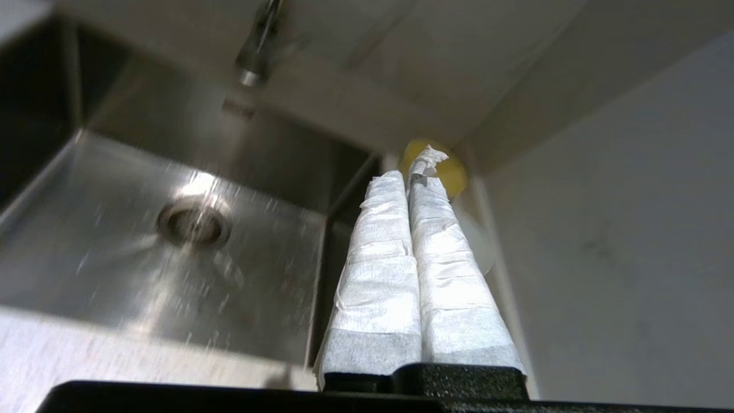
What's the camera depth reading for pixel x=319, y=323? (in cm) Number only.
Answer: 62.6
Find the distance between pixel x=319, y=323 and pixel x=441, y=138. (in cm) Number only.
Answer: 42.1
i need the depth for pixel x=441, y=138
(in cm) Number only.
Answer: 74.0
